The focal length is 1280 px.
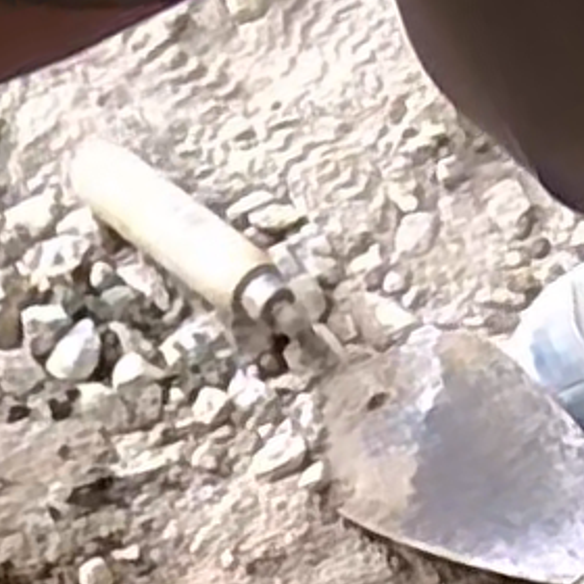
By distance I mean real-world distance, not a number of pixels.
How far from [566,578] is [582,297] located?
0.483 feet

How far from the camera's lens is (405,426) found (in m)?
0.517

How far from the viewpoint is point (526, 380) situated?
0.502 metres

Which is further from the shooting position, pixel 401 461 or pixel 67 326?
pixel 67 326

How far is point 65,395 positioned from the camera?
0.550 meters

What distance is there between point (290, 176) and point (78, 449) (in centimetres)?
18.5

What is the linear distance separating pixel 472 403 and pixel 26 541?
183 millimetres

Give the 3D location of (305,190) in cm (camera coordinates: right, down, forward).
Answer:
(0.7, -4.9, 63.7)

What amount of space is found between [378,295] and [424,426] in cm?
10.2

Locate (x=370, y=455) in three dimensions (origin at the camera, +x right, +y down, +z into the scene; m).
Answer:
(0.032, 0.066, 0.514)

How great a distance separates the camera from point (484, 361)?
1.702 feet

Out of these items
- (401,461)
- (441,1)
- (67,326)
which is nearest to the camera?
(441,1)

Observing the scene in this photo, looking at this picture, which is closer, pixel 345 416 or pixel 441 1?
pixel 441 1

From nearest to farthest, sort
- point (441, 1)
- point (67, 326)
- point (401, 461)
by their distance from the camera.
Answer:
point (441, 1) < point (401, 461) < point (67, 326)

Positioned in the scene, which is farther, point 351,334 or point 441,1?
point 351,334

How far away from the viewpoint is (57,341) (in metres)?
0.558

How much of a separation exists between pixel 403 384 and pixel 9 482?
0.164m

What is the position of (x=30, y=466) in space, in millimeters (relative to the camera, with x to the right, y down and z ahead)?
(-105, 71, 526)

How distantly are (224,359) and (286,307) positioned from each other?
4.7 centimetres

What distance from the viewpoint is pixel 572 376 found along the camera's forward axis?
0.500 metres

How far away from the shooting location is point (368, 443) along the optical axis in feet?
1.703

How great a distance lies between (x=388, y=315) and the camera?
592mm

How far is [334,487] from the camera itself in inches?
20.03
